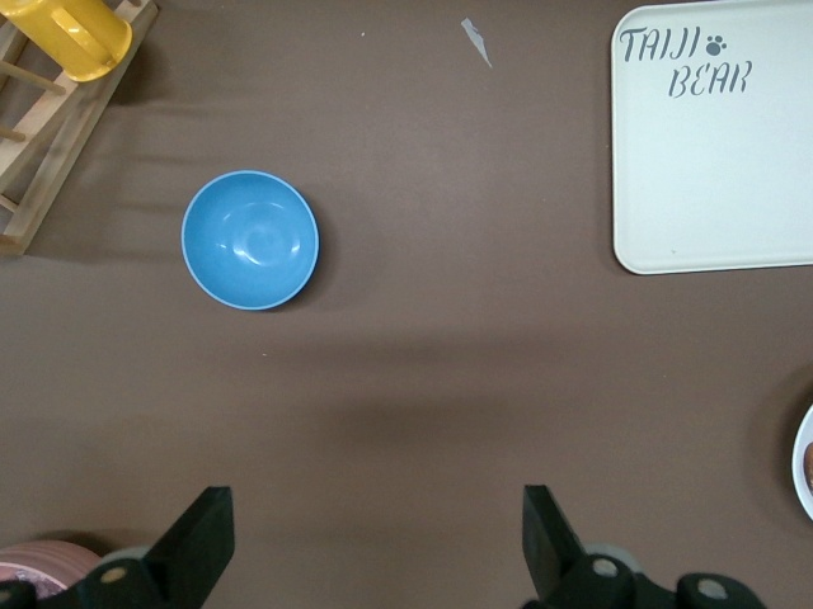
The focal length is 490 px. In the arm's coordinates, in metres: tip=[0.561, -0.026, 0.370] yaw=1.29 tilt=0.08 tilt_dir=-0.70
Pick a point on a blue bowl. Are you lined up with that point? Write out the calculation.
Blue bowl: pixel (249, 235)
Where the gripper would land: (412, 311)
Gap right in the image ≈ -0.169 m
Gap up in the image ≈ 0.085 m
Image right, in the arm's axes = (cos(yaw), sin(yaw)) = (cos(1.29), sin(1.29)) = (0.277, 0.961)
Image up, in the arm's axes = (-sin(yaw), cos(yaw)) = (-0.961, 0.277)
Move = gap right · image right + gap up · image up = -0.169 · (0.277, 0.961) + 0.085 · (-0.961, 0.277) = (-0.128, -0.139) m
Target = tip + move = (0.561, -0.026) + (-0.128, -0.139) = (0.433, -0.165) m
Length of the move = √((-0.128)² + (-0.139)²) = 0.189 m
Lined up (within 0.02 m)? 0.189 ≥ 0.02, so no
